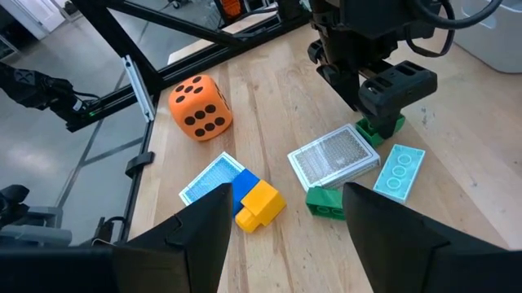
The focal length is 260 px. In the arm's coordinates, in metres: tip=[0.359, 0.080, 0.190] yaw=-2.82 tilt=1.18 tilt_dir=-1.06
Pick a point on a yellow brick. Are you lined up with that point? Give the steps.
Yellow brick: at (263, 202)
Spot straight below the gripper: below the image
Error right in the image ≈ -0.076 m
Error up in the image ≈ 0.100 m
Image right, in the arm's axes = (cos(yaw), sin(yaw)) = (cos(-2.82), sin(-2.82)) = (-0.949, -0.316)
Image up, in the arm's axes = (-sin(yaw), cos(yaw)) = (0.316, -0.949)
Move = error right · image right + error up · image up = -0.076 · (-0.949, -0.316) + 0.100 · (0.316, -0.949) = (0.104, -0.071) m
Goal = tip + move = (0.359, 0.080) + (0.104, -0.071) = (0.463, 0.009) m
Distance to move = √(0.104² + (-0.071)²) = 0.126 m
Lined up (within 0.02 m)? 0.126 ≥ 0.02, so no
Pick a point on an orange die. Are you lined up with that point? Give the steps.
Orange die: at (201, 114)
Spot straight below the gripper: below the image
Error right in the image ≈ -0.166 m
Error up in the image ≈ 0.264 m
Image right, in the arm's axes = (cos(yaw), sin(yaw)) = (cos(-2.82), sin(-2.82)) = (-0.949, -0.316)
Image up, in the arm's axes = (-sin(yaw), cos(yaw)) = (0.316, -0.949)
Move = error right · image right + error up · image up = -0.166 · (-0.949, -0.316) + 0.264 · (0.316, -0.949) = (0.241, -0.198) m
Goal = tip + move = (0.359, 0.080) + (0.241, -0.198) = (0.600, -0.118) m
Distance to move = √(0.241² + (-0.198)²) = 0.312 m
Lined up (within 0.02 m)? 0.312 ≥ 0.02, so no
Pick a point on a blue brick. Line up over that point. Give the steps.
Blue brick: at (245, 180)
Spot straight below the gripper: below the image
Error right in the image ≈ -0.099 m
Error up in the image ≈ 0.136 m
Image right, in the arm's axes = (cos(yaw), sin(yaw)) = (cos(-2.82), sin(-2.82)) = (-0.949, -0.316)
Image up, in the arm's axes = (-sin(yaw), cos(yaw)) = (0.316, -0.949)
Move = error right · image right + error up · image up = -0.099 · (-0.949, -0.316) + 0.136 · (0.316, -0.949) = (0.137, -0.098) m
Goal = tip + move = (0.359, 0.080) + (0.137, -0.098) = (0.496, -0.018) m
Distance to move = √(0.137² + (-0.098)²) = 0.168 m
Lined up already (within 0.02 m)? 0.168 ≥ 0.02, so no
